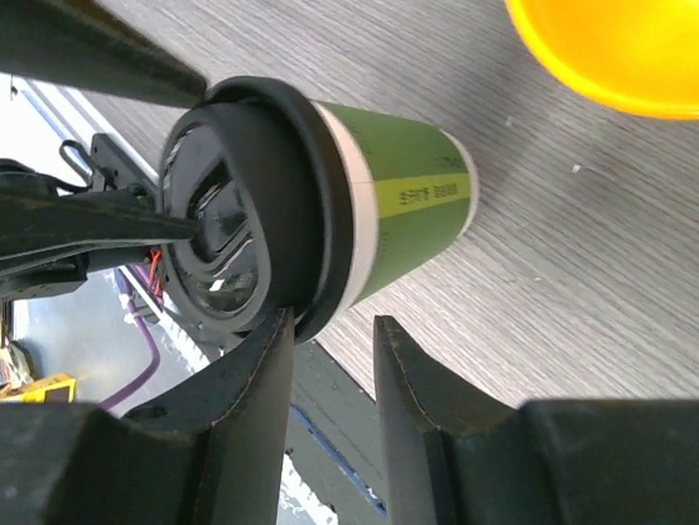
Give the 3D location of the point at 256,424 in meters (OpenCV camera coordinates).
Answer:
(-0.015, 0.027, 0.081)

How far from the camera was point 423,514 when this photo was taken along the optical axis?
0.062 metres

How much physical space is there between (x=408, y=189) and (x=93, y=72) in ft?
0.318

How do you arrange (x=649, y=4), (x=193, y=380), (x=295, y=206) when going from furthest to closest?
1. (x=649, y=4)
2. (x=295, y=206)
3. (x=193, y=380)

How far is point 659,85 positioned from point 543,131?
0.070 meters

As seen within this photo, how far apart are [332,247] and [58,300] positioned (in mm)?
602

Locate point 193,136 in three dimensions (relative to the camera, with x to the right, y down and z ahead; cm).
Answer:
(-4.8, -3.8, 15.1)

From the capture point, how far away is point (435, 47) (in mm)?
228

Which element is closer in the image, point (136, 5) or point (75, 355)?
point (136, 5)

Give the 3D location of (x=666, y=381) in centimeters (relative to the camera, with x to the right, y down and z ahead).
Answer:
(12.5, 4.7, 19.5)

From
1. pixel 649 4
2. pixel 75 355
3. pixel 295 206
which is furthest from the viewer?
pixel 75 355

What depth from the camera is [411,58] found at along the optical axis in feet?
0.778

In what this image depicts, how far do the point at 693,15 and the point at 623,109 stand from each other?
47 mm

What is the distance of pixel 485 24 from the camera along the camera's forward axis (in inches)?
8.33

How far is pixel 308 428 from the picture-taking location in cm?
34.0

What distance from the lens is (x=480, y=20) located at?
0.213 m

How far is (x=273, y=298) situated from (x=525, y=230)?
12.9cm

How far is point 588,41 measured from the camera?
0.493 feet

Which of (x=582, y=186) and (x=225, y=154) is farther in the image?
(x=582, y=186)

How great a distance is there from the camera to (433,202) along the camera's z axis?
177mm

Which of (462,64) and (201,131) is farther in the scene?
(462,64)

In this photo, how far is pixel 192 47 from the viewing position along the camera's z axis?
1.122 ft

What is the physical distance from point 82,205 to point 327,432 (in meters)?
0.255
